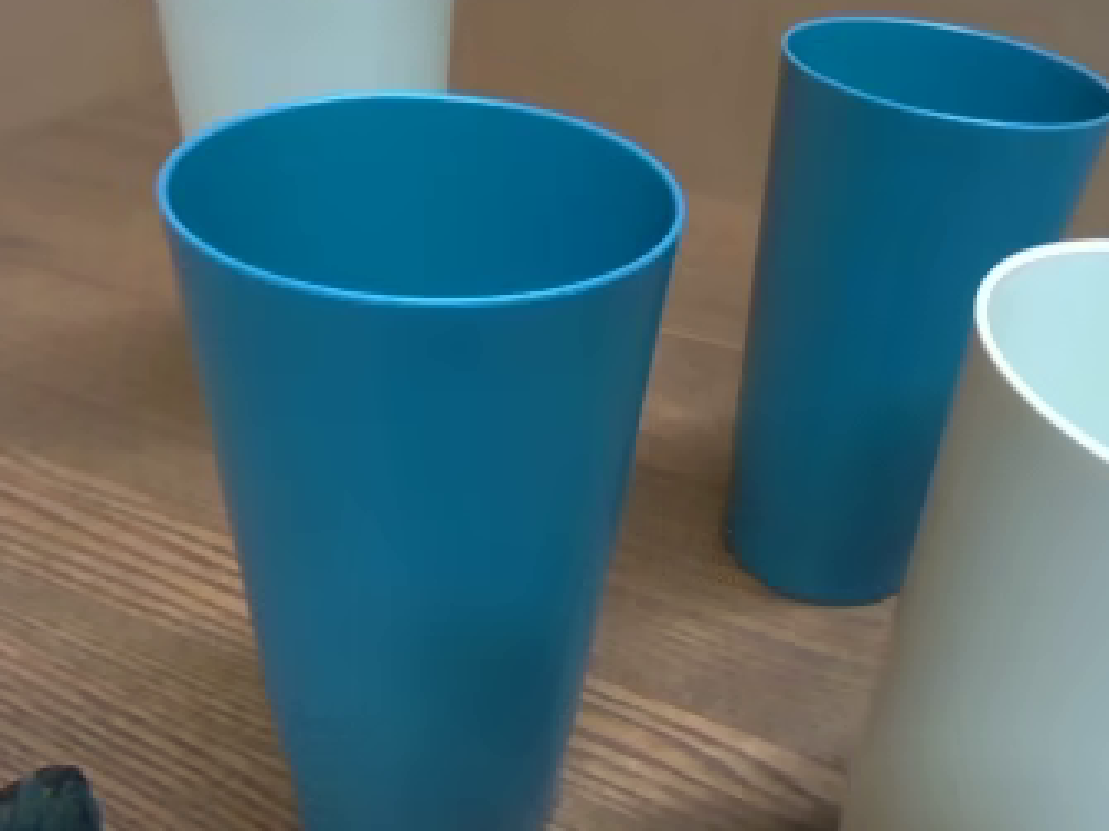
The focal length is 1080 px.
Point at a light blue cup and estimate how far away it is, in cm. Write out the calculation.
Location: (425, 236)
Edges: (398, 93), (552, 801)
Size in the image = √((552 − 398)² + (801 − 93)²) = 725 px
Actual size ≈ 16.7 cm
Distance from the camera = focal length × actual size ÷ size in the image = 1080 × 16.7 ÷ 725 = 24.9 cm
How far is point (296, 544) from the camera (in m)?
0.19
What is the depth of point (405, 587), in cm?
19.2
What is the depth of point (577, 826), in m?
0.28
